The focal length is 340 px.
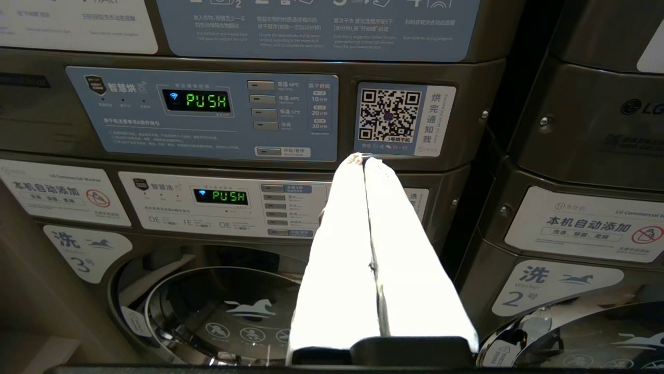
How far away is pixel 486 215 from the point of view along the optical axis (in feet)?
1.622

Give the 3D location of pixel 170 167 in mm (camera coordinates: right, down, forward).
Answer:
(-200, -28, 419)

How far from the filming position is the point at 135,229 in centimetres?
50.2

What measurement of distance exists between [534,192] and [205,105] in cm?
40.3

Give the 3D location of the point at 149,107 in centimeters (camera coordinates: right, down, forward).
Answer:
(-19.9, -9.0, 36.6)

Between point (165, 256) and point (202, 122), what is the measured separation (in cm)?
28.8

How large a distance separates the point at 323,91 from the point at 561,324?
580 mm

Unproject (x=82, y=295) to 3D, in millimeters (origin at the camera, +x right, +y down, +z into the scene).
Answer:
(-521, 219, 700)

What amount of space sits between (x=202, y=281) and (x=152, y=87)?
1.219ft

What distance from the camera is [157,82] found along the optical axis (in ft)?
1.138

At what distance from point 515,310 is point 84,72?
68.5cm

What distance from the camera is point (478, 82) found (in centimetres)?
34.7

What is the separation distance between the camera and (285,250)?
1.655 ft

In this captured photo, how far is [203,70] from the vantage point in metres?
0.338

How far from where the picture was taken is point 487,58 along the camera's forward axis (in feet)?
1.092

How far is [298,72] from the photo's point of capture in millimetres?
336

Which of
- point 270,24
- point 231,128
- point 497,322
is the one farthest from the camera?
point 497,322

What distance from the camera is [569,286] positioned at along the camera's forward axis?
0.513 meters

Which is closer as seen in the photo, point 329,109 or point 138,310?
point 329,109

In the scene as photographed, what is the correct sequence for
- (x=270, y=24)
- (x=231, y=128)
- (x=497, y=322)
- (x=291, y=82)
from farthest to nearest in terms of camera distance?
(x=497, y=322), (x=231, y=128), (x=291, y=82), (x=270, y=24)

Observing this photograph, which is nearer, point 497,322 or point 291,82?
point 291,82

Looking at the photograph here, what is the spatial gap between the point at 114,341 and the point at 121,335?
0.078ft

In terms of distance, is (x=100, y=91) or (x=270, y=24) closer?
(x=270, y=24)
